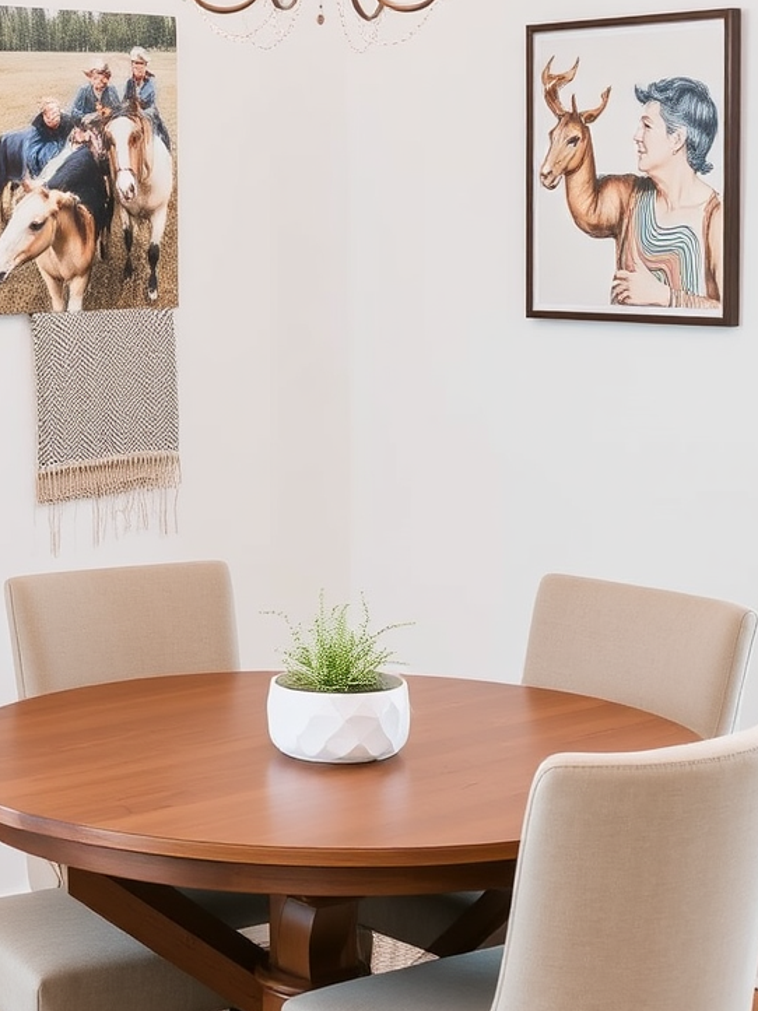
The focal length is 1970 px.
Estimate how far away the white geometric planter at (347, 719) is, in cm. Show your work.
Endpoints: (267, 722), (410, 718)
Real size ≈ 19.5 cm
Apparent size = √((410 - 267)² + (722 - 718)²) = 143 px
Depth = focal length · real size / apparent size = 1970 · 19.5 / 143 = 268.6 cm
